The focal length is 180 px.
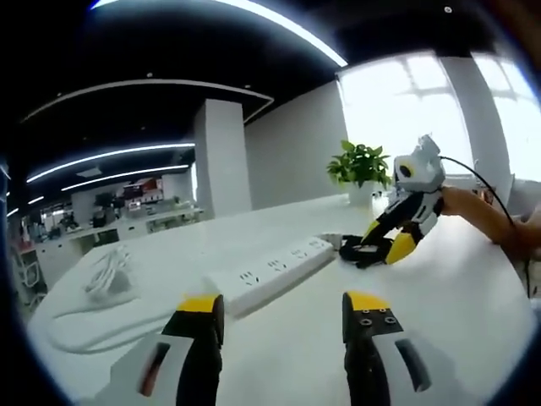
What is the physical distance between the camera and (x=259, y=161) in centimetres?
363.6

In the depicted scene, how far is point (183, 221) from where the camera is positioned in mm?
2596

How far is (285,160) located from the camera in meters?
3.139

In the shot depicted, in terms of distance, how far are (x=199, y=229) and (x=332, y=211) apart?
0.598 meters

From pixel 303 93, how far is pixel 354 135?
123.1cm

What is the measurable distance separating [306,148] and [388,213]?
2.729 meters

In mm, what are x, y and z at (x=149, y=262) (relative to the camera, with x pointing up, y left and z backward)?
(-124, 319, -343)

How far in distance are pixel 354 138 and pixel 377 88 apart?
853 millimetres

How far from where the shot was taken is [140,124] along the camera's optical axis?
2.660 metres

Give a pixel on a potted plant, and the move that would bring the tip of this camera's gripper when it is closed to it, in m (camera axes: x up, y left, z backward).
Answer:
(359, 165), offset (0.292, -0.420, -0.709)

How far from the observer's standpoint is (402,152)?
5.722 feet

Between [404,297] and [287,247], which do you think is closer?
[404,297]

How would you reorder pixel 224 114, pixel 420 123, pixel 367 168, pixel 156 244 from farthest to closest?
pixel 224 114 → pixel 420 123 → pixel 367 168 → pixel 156 244

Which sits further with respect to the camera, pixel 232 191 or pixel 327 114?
pixel 232 191

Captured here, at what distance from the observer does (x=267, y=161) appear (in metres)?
3.463

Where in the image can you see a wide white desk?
(456, 296)

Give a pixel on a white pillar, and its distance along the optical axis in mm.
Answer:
[221,161], 2771 mm

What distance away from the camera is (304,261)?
0.816ft

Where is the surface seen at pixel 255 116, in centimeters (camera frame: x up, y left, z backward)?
(206.3, 49.4, -343.3)

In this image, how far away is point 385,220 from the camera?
264 mm
